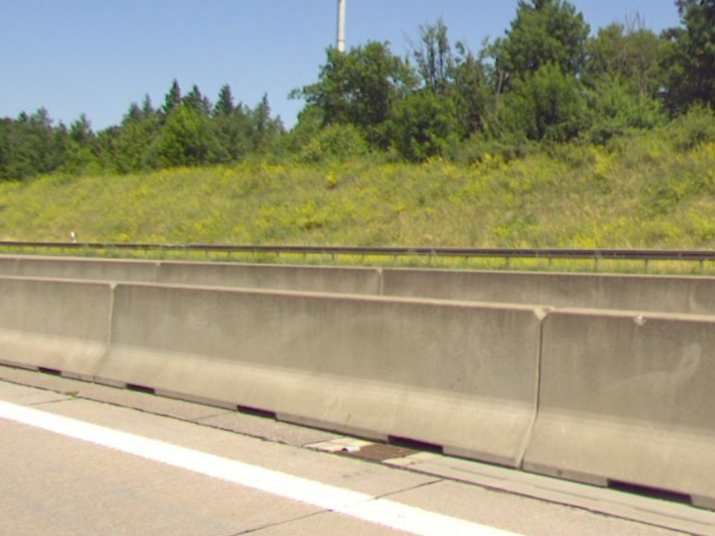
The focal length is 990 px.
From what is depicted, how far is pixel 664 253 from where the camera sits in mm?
27983

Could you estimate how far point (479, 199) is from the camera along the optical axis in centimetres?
4551

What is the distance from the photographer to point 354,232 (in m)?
50.1

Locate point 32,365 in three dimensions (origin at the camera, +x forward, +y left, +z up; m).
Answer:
(12.07, 3.49, -1.03)

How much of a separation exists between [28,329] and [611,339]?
8.49 m

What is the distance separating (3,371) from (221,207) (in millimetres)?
51753

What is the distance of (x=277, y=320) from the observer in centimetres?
867

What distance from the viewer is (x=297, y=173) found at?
210ft

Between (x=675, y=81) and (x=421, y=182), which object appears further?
(x=675, y=81)

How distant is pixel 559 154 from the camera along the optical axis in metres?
43.7

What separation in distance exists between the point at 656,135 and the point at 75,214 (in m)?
47.9

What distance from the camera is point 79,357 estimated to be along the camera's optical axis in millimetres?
11286

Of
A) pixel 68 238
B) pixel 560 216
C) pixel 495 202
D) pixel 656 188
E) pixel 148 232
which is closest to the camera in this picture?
pixel 656 188

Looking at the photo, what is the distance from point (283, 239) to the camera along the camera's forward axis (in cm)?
5313

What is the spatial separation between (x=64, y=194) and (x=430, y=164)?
40.7 m

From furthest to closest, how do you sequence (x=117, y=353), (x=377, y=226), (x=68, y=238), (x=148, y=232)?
(x=68, y=238) → (x=148, y=232) → (x=377, y=226) → (x=117, y=353)

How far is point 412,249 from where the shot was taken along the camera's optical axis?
44363mm

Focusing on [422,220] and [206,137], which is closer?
[422,220]

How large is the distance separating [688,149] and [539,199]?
22.8 feet

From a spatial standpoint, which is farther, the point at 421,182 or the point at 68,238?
the point at 68,238

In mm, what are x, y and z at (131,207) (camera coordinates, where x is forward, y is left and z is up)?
(71518, 14793, 4077)

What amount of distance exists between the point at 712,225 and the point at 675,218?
221cm

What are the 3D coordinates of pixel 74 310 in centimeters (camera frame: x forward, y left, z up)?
(1160, 295, -42)
